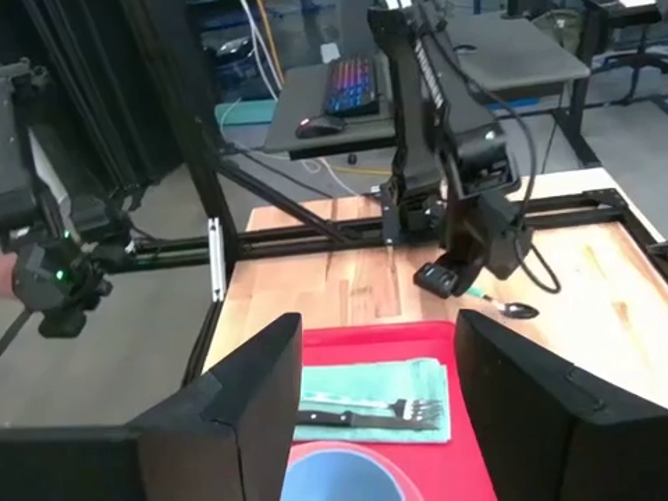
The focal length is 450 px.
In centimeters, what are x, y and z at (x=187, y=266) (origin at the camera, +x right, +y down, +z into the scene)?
(-30.2, 3.3, 93.0)

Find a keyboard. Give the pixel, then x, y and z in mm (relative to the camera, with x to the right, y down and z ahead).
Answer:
(354, 86), at (57, -465, 1284)

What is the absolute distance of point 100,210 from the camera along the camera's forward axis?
845 millimetres

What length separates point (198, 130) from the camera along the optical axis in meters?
0.724

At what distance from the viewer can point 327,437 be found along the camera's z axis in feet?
1.869

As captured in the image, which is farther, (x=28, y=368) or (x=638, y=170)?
(x=638, y=170)

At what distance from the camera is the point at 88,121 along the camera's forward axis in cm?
263.6

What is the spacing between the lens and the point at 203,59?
11.780 ft

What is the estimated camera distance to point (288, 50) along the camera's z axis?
11.778ft

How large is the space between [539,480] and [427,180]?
727mm

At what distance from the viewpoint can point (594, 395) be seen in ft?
0.210

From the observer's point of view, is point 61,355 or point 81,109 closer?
point 61,355

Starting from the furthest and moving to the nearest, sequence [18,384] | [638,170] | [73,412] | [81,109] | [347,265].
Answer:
1. [81,109]
2. [638,170]
3. [18,384]
4. [73,412]
5. [347,265]

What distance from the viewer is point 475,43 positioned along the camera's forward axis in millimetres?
1252

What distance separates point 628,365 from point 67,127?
2.979 meters

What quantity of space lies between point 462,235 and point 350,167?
2144mm

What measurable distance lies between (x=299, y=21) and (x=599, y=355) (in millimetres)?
3487

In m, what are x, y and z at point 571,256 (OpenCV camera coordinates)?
(0.398, 0.010, 0.756)
